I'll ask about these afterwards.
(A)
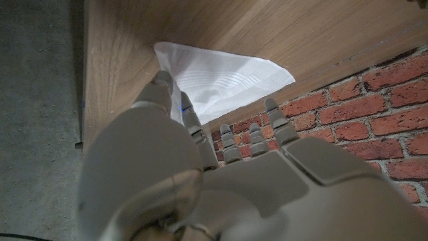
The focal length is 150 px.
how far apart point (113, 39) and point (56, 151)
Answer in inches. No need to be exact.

32 in.

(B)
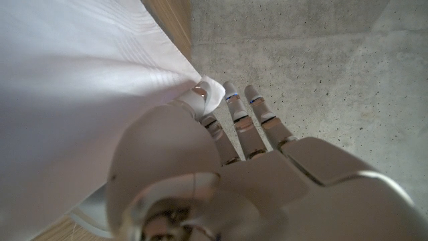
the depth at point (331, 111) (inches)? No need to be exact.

25 in.

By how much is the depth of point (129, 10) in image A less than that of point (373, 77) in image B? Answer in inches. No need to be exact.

20 in.

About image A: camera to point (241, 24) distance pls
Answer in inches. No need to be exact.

6 in.

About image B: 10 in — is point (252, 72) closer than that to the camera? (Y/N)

N.

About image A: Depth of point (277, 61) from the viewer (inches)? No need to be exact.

10 in.

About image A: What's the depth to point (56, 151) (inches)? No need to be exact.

25 in.

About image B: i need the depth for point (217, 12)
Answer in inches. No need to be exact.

26 in.

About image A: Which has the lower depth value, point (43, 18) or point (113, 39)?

Point (113, 39).

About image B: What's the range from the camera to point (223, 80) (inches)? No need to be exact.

27 in.

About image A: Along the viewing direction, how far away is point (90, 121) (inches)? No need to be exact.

10 in.

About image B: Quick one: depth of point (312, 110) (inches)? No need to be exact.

25 in.

